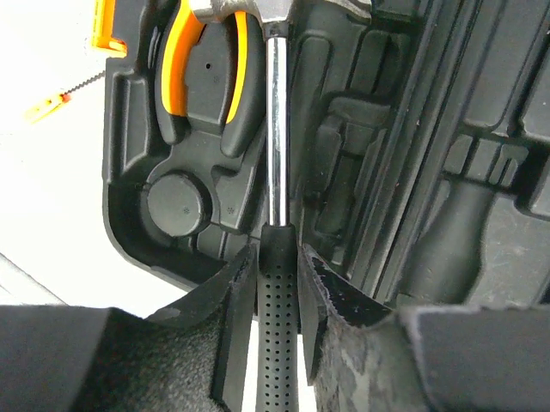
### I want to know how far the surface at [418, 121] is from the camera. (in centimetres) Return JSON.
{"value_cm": 13.3}

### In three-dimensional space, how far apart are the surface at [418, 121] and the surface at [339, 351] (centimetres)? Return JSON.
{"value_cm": 10.8}

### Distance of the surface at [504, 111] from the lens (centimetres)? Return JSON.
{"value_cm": 12.8}

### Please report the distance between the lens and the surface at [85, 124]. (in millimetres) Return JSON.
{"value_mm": 215}

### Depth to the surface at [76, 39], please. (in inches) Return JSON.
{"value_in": 8.0}

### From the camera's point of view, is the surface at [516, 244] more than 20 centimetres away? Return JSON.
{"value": false}

